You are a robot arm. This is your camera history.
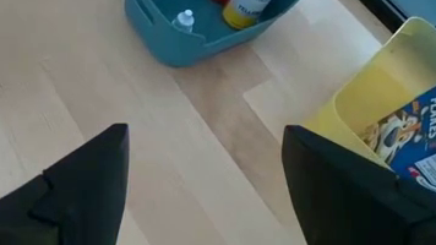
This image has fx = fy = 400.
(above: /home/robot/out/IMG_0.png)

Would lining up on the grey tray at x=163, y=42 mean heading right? No.
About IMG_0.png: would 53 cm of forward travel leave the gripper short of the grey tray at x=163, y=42 No.
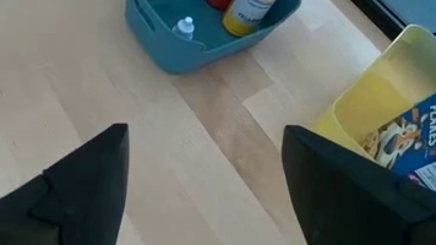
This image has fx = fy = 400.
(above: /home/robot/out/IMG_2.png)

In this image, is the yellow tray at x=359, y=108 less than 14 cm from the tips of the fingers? No.
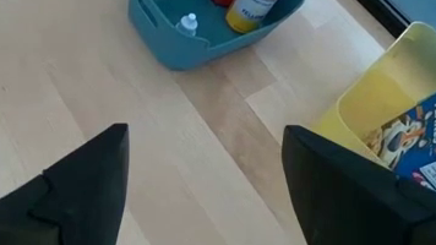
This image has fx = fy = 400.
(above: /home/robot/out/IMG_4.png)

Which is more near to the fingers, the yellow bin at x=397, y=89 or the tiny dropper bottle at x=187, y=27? The tiny dropper bottle.
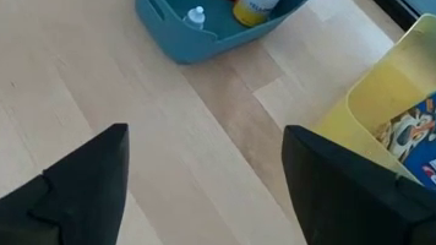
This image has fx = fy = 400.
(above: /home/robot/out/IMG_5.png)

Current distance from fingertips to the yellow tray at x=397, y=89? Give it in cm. Around 36.7 cm.
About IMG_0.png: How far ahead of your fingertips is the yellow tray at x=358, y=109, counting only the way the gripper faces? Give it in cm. Around 25.6 cm.
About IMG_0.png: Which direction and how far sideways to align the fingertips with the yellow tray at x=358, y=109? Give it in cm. Right: 16.9 cm.
